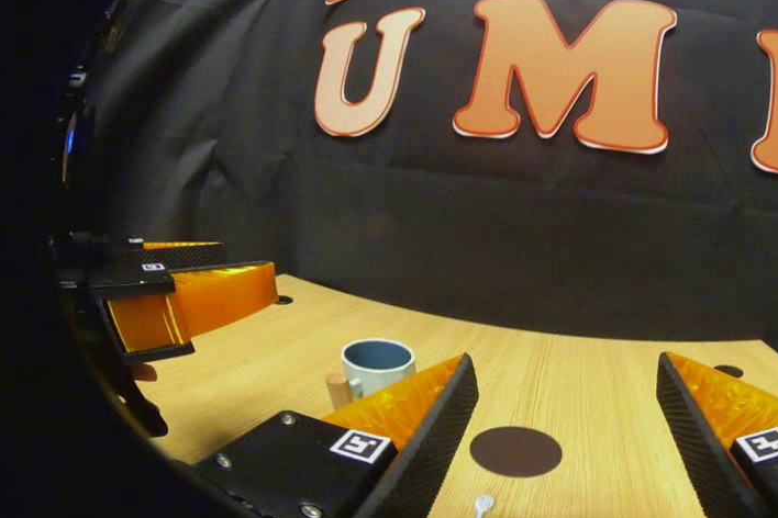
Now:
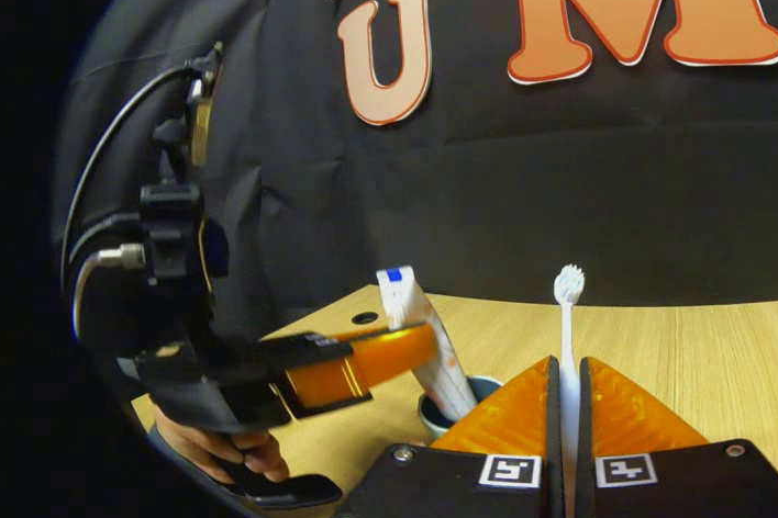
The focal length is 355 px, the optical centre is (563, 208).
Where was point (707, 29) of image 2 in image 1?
[609, 119]
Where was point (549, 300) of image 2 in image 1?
[443, 313]
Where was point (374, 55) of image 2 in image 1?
[348, 72]
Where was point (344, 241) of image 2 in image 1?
[272, 229]
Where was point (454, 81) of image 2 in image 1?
[407, 117]
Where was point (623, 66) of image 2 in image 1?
[539, 136]
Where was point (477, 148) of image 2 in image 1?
[410, 176]
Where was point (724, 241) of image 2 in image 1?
[589, 284]
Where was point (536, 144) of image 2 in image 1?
[458, 183]
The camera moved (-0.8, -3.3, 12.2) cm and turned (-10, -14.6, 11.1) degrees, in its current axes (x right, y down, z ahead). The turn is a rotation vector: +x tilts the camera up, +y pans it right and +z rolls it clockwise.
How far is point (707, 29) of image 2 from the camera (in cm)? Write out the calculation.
Match in image 1: (609, 119)
Lens distortion: too large to triangulate
Depth ≈ 35.2 cm
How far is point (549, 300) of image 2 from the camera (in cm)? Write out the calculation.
Match in image 1: (443, 313)
Lens distortion: too large to triangulate
Depth ≈ 56.7 cm
